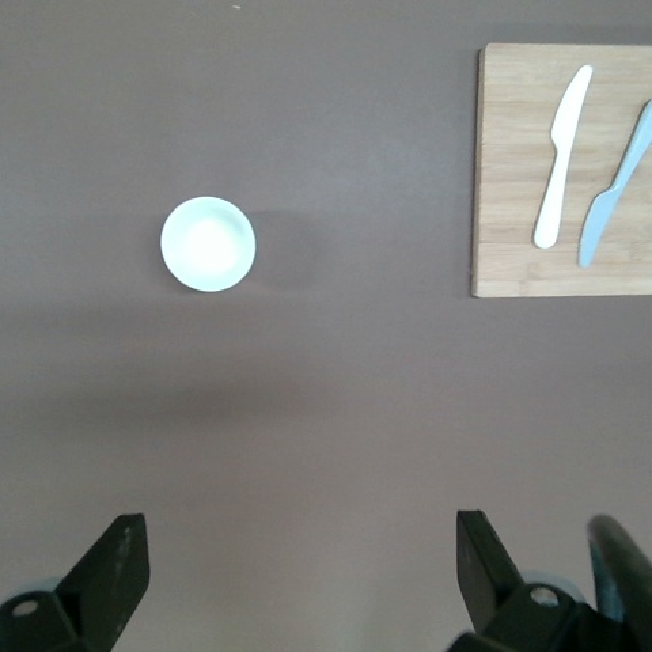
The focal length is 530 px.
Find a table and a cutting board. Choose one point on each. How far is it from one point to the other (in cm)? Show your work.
Table: pixel (298, 549), depth ≈ 57.2 cm
Cutting board: pixel (523, 163), depth ≈ 50.4 cm
Offset in the image plane ≈ 45.8 cm
Depth offset = 57.2 − 50.4 = 6.8 cm
Straight-line distance = √(offset in the image plane² + depth offset²) = √(45.8² + 6.8²) = 46.3 cm
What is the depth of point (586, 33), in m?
0.500
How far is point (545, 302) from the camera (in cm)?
54.4
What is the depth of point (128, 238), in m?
0.501
